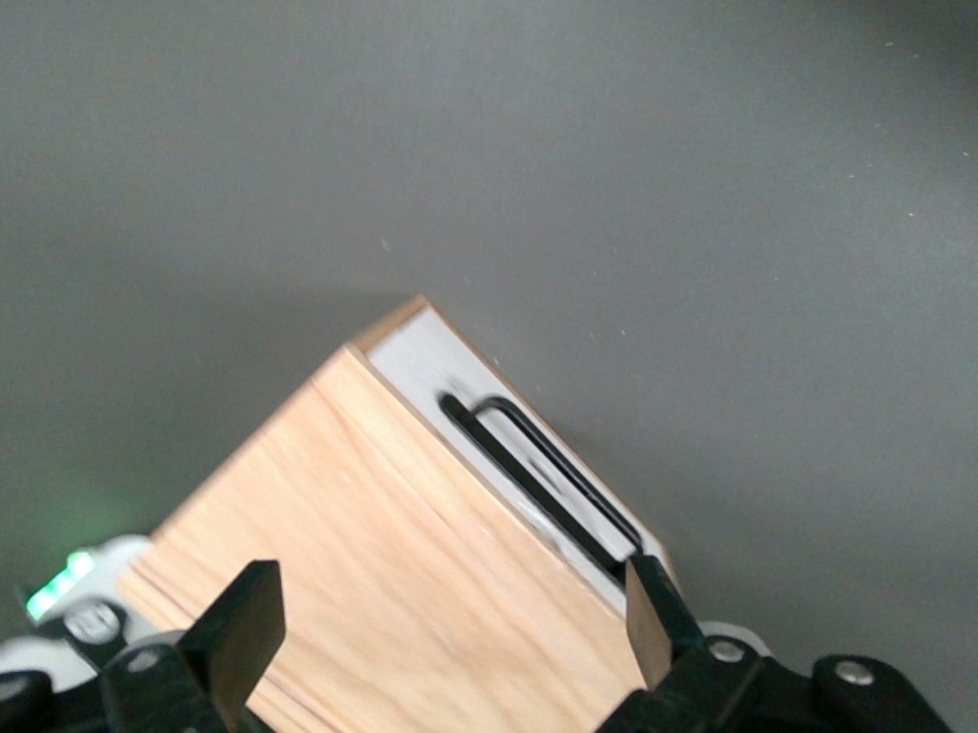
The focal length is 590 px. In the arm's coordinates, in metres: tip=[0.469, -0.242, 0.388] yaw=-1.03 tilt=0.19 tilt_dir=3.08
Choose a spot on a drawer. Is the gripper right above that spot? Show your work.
Drawer: at (512, 458)
Spot straight below the gripper: (529, 334)
Gap right in the image ≈ -0.004 m
Gap up in the image ≈ -0.059 m
Image right, in the arm's axes = (cos(yaw), sin(yaw)) = (cos(-1.03), sin(-1.03)) = (0.515, -0.857)
Image up, in the arm's axes = (-sin(yaw), cos(yaw)) = (0.857, 0.515)
Move = gap right × image right + gap up × image up = -0.004 × (0.515, -0.857) + (-0.059) × (0.857, 0.515) = (-0.053, -0.027) m
Goal = tip + move = (0.469, -0.242) + (-0.053, -0.027) = (0.416, -0.269) m
Length of the move = √((-0.053)² + (-0.027)²) = 0.059 m
Lined up (within 0.02 m)? 0.059 ≥ 0.02, so no
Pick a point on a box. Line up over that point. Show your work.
Box: at (398, 581)
Spot straight below the gripper: (529, 334)
Gap right in the image ≈ -0.076 m
Gap up in the image ≈ -0.124 m
Image right, in the arm's axes = (cos(yaw), sin(yaw)) = (cos(-1.03), sin(-1.03)) = (0.515, -0.857)
Image up, in the arm's axes = (-sin(yaw), cos(yaw)) = (0.857, 0.515)
Move = gap right × image right + gap up × image up = -0.076 × (0.515, -0.857) + (-0.124) × (0.857, 0.515) = (-0.145, 0.001) m
Goal = tip + move = (0.469, -0.242) + (-0.145, 0.001) = (0.324, -0.241) m
Length of the move = √((-0.145)² + 0.001²) = 0.145 m
Lined up already (within 0.02 m)? 0.145 ≥ 0.02, so no
